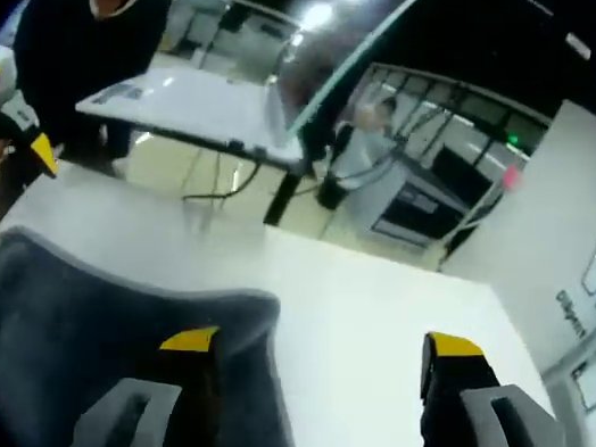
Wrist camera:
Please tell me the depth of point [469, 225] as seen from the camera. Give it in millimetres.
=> 2016 mm.
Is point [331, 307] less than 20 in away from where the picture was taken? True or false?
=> True.
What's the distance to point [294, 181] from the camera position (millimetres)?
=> 478 mm.
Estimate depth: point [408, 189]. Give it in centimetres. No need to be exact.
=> 181 cm.
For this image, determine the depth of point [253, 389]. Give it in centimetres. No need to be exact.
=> 17 cm.
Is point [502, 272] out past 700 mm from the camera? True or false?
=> True.
